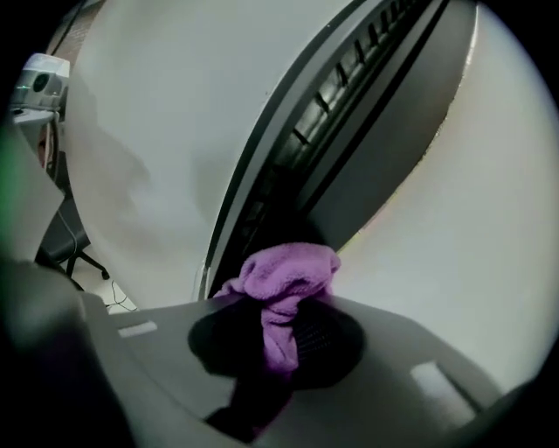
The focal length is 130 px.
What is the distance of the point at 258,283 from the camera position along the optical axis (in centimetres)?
7.9

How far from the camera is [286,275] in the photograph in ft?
0.252

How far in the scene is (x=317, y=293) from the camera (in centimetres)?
8.4

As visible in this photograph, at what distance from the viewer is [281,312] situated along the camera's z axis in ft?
0.264

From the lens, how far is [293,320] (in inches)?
3.39

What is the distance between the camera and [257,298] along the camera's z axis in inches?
3.09

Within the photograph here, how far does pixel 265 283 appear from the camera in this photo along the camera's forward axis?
0.078 m

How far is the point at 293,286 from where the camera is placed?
0.257ft

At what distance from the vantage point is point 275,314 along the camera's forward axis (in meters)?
0.082
